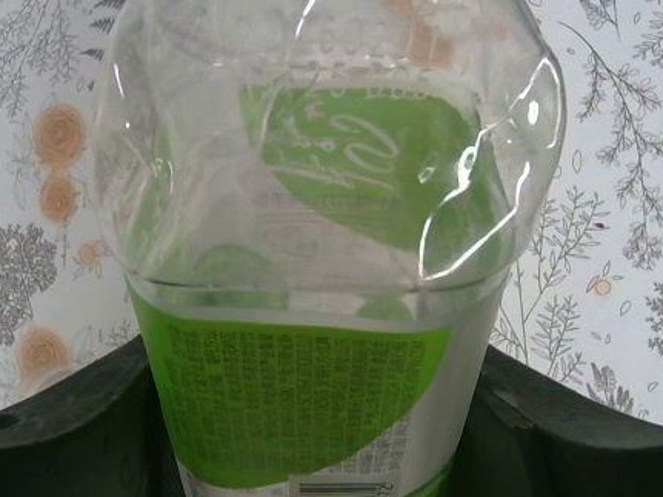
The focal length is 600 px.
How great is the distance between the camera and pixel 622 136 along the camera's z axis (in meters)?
0.30

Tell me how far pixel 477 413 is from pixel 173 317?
4.9cm

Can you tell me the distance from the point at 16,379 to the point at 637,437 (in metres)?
0.41

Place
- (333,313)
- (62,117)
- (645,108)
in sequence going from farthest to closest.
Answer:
(62,117) → (645,108) → (333,313)

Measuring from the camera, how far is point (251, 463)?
0.293ft

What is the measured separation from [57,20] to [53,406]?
0.38m

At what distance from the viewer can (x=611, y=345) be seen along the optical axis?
0.31 metres

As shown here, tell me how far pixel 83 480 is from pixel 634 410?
0.30 meters

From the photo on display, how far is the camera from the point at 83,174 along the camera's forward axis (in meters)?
0.38

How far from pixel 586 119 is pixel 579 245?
64mm

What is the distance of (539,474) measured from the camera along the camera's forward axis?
7.1 cm

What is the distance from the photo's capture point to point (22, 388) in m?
0.40

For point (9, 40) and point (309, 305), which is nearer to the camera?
point (309, 305)

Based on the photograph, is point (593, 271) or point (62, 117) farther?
point (62, 117)

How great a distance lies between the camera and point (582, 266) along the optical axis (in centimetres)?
30.9

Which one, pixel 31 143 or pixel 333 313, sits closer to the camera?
pixel 333 313

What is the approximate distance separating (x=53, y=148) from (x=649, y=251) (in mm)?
356

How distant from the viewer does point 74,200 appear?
382mm

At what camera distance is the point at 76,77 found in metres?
0.38

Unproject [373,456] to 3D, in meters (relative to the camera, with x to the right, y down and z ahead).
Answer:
(0.006, 0.030, 0.088)

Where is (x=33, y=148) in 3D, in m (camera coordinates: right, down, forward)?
(-0.198, -0.066, 0.389)

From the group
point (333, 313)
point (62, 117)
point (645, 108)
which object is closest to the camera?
point (333, 313)

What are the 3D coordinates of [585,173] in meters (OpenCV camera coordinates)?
(0.128, -0.038, 0.307)
